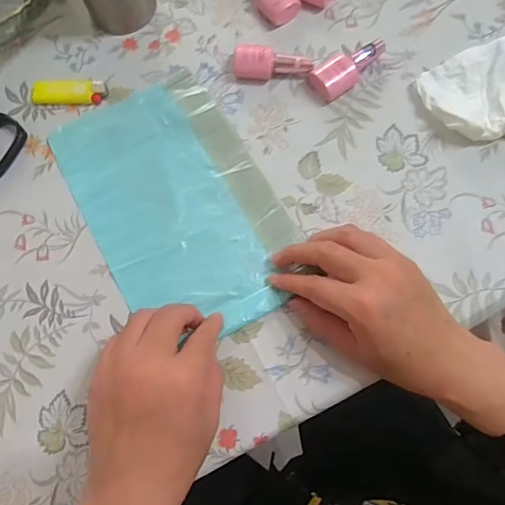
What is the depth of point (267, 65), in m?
0.40
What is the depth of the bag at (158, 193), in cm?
37.8
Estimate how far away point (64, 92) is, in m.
0.41
